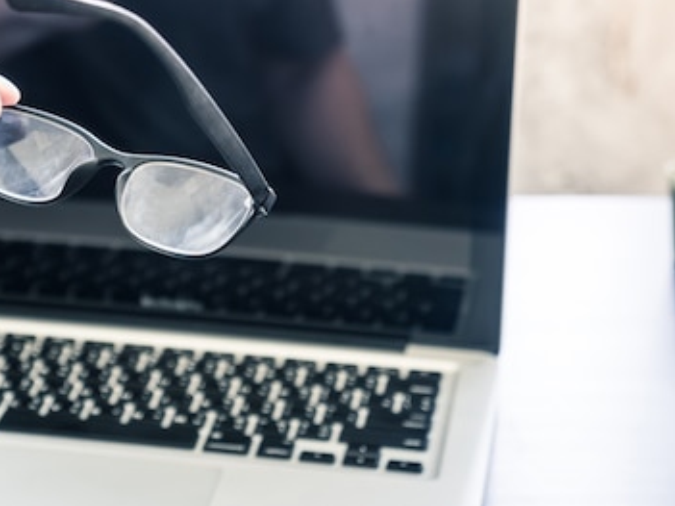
Prompt: Given the laptop screen at (250, 24) and the eyeglasses at (75, 154), return the one closer to the camera. Reply in plain English.
Response: The eyeglasses is closest.

Prompt: Measure the laptop keyboard at (147, 399) to the eyeglasses at (75, 154), straight line. Reply in plain English.
Response: It's about 161 millimetres.

Prompt: Length of the keyboard key at (99, 428)? Reply in plain English.
Response: About 88 millimetres, I think.

